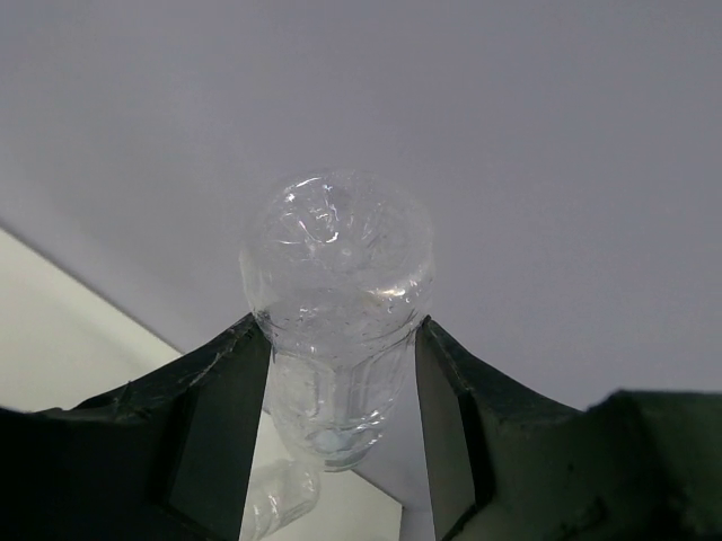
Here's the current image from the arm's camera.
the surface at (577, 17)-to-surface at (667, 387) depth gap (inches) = 7.8
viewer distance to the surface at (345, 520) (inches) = 26.1
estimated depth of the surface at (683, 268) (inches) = 10.9
